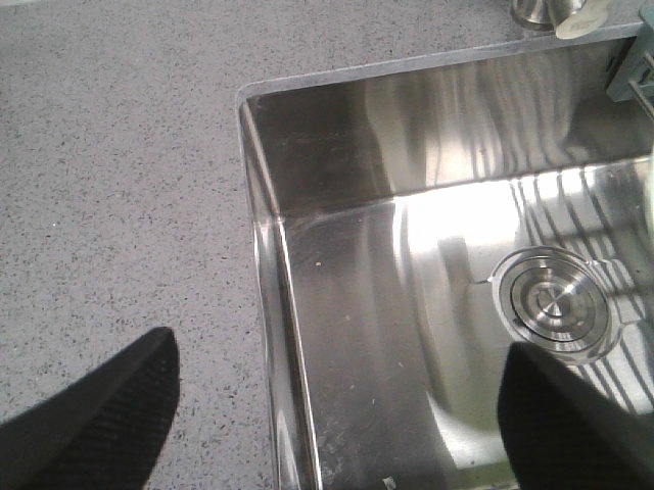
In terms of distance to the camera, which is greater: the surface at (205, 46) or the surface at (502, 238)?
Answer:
The more distant is the surface at (502, 238).
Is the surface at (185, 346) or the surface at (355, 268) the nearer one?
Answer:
Looks like the surface at (185, 346).
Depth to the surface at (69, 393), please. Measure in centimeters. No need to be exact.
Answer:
The surface at (69, 393) sits about 8 centimeters away.
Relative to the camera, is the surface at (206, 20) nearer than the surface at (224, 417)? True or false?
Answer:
False.
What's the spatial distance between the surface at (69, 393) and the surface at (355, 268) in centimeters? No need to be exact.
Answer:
Around 47 centimeters, point to point.
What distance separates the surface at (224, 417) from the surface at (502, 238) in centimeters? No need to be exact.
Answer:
About 39 centimeters apart.
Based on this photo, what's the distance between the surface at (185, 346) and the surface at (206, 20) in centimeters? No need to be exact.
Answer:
Somewhere around 32 centimeters.
